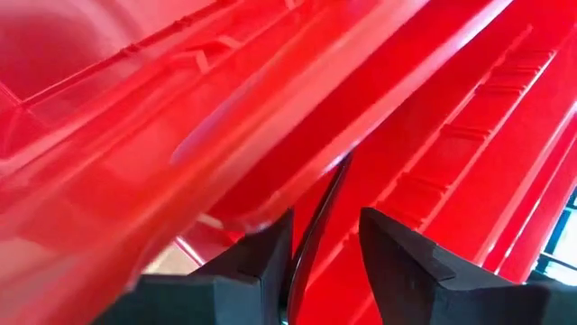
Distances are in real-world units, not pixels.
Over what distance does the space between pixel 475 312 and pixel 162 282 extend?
4.4cm

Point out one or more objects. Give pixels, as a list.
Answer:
- thin dark utensil (317, 217)

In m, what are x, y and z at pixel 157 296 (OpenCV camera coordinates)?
(-0.016, 0.016, 0.035)

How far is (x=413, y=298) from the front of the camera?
0.063 m

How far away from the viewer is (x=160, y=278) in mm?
36

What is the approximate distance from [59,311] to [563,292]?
0.199ft

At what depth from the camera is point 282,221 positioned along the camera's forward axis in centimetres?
8.6

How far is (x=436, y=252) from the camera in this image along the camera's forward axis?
0.220 feet

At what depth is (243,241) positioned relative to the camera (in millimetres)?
73

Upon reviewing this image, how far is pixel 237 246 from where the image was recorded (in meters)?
0.070

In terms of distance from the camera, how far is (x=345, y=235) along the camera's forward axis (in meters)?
0.152

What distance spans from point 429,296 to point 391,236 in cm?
2.3

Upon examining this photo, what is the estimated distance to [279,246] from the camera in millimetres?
74

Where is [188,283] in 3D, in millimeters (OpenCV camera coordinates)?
(-12, 14, 35)
